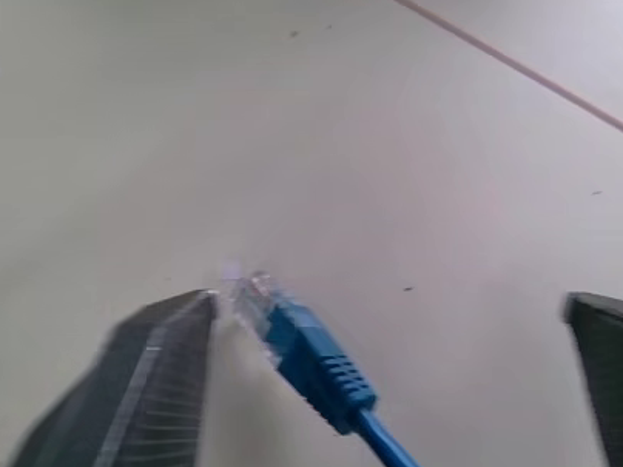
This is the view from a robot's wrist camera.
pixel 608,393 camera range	85 millimetres
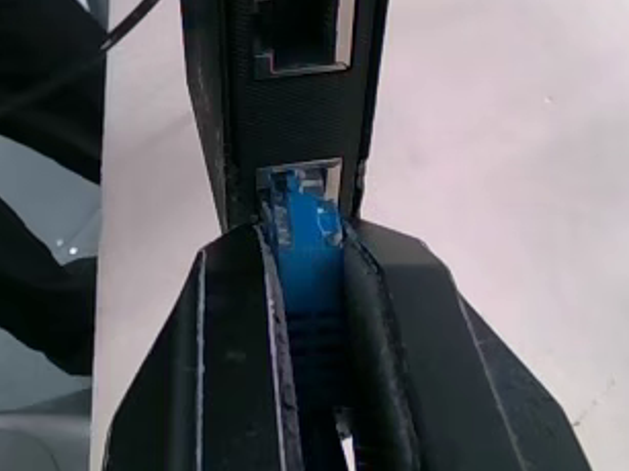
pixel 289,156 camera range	96 millimetres
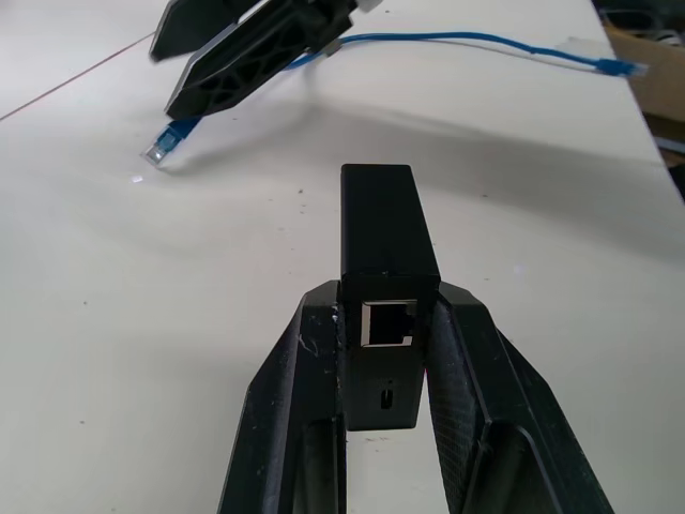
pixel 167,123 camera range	234 millimetres
